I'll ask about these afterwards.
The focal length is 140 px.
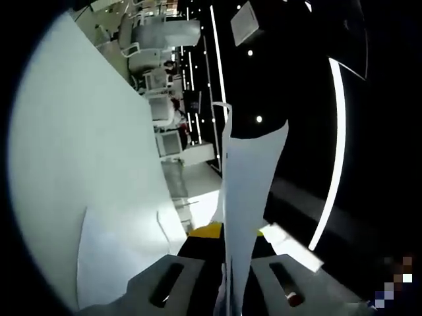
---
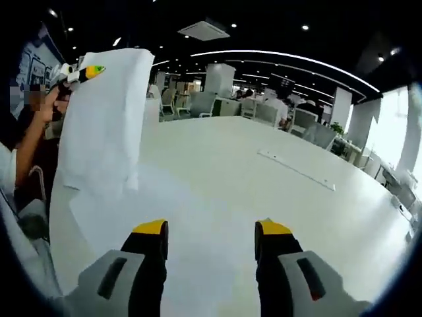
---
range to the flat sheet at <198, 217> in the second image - 0.19 m
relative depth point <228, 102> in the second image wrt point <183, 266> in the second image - 3.30 m
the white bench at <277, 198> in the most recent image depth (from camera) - 0.25 m
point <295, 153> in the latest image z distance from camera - 0.50 m
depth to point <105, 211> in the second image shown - 0.16 m
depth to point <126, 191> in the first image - 0.23 m
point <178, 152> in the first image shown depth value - 2.33 m
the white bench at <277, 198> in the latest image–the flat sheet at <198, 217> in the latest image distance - 0.16 m
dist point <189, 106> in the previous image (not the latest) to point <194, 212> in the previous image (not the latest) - 3.01 m
